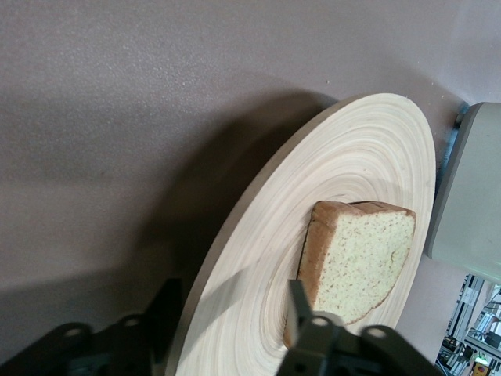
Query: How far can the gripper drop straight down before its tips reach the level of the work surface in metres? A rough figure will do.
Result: 0.02 m
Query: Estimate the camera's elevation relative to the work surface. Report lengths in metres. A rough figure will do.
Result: 0.12 m
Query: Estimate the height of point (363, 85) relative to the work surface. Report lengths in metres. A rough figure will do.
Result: 0.00 m
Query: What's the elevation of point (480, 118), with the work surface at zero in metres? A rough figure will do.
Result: 0.03 m
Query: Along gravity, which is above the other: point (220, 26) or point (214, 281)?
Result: Point (214, 281)
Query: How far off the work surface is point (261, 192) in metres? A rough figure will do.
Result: 0.04 m
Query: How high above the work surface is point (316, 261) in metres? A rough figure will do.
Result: 0.03 m
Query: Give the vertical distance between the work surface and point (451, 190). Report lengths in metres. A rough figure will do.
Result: 0.02 m
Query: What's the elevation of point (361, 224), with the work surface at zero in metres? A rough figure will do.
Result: 0.04 m
